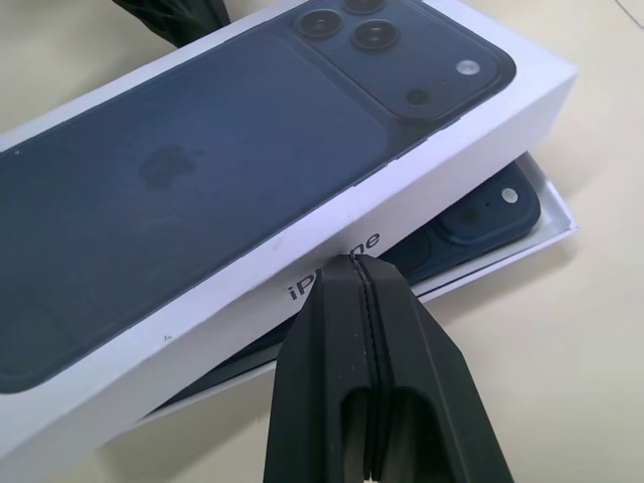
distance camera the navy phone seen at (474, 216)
12.8 centimeters
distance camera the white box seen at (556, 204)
13.3 centimeters
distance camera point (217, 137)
10.5 centimeters
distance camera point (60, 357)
8.0 centimeters
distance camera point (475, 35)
11.4 centimeters
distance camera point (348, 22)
12.4 centimeters
